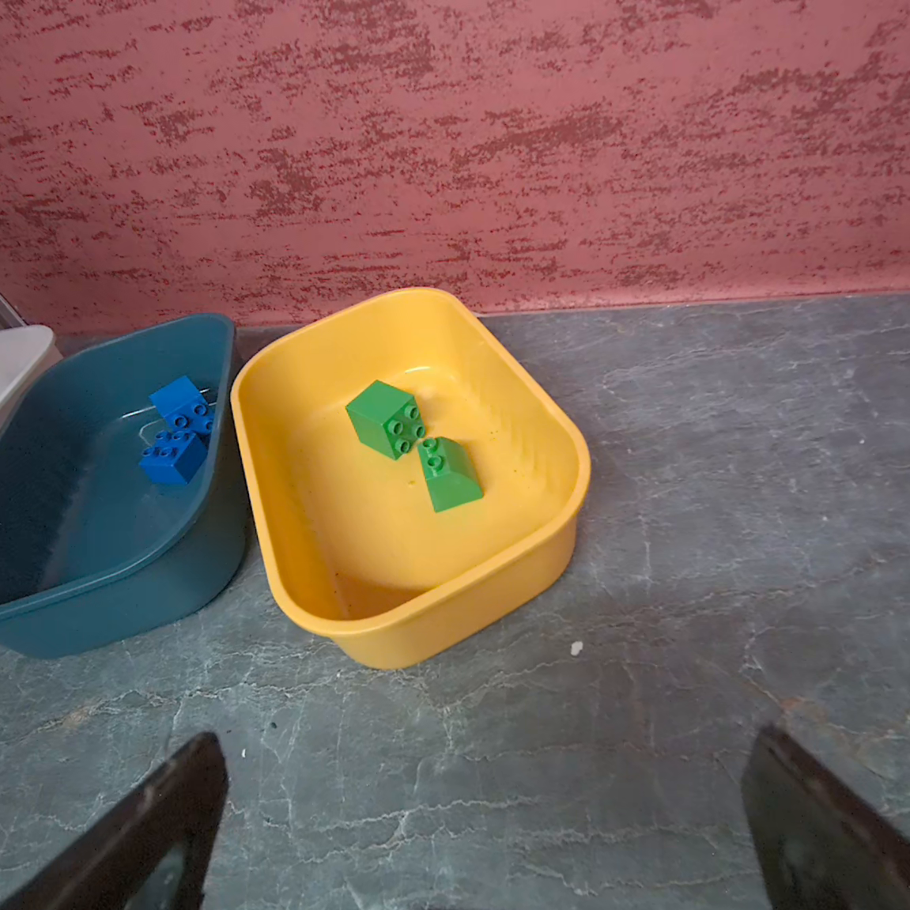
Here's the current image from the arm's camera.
Input: Would a small leftward step of the gripper, as seen by the wrist camera, shrink its side-to-side gap to the blue brick at (173, 459)?
Output: yes
Input: To extend this photo's scene beyond the blue brick at (173, 459), continuing away from the gripper, should I add canvas on the left or right edge?
Output: left
